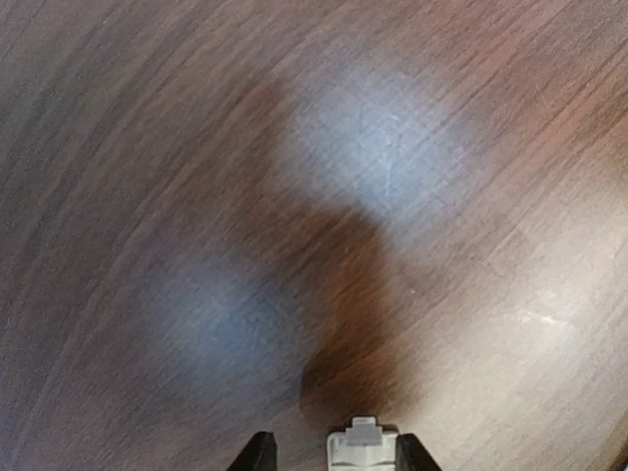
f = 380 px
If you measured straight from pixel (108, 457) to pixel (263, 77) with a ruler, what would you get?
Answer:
roughly 15.7 cm
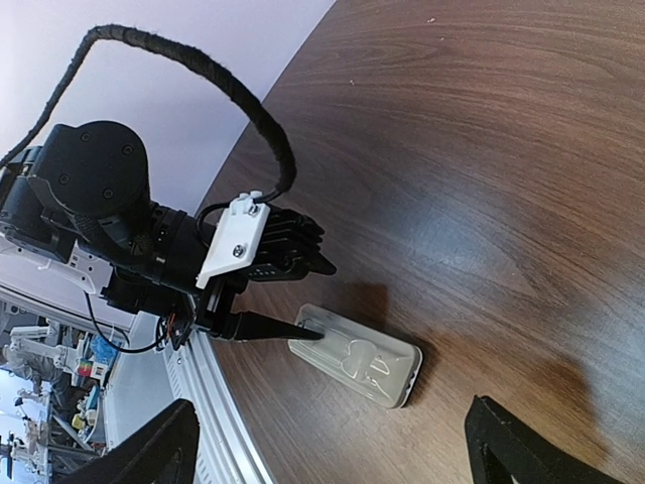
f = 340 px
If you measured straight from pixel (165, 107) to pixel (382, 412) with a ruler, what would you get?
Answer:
roughly 66.0 cm
